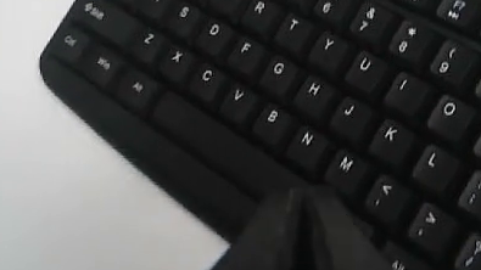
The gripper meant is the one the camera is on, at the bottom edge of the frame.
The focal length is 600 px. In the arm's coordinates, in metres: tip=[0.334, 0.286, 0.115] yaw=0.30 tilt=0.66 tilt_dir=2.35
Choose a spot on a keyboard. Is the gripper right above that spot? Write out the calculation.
Keyboard: pixel (307, 56)
Where the gripper would land: (392, 246)
Gap right in the picture ~ -0.036 m
Gap up in the picture ~ 0.078 m
Picture right, in the arm's axes = (cos(yaw), sin(yaw)) = (cos(0.30), sin(0.30)) = (0.955, 0.296)
Picture up, in the arm's axes = (-sin(yaw), cos(yaw)) = (-0.296, 0.955)
Move = gap right * picture right + gap up * picture up = -0.036 * (0.955, 0.296) + 0.078 * (-0.296, 0.955) = (-0.057, 0.064) m
Goal = tip + move = (0.334, 0.286) + (-0.057, 0.064) = (0.277, 0.350) m
Length of the move = sqrt((-0.057)**2 + 0.064**2) = 0.086 m
Lined up (within 0.02 m)? 0.086 >= 0.02, so no
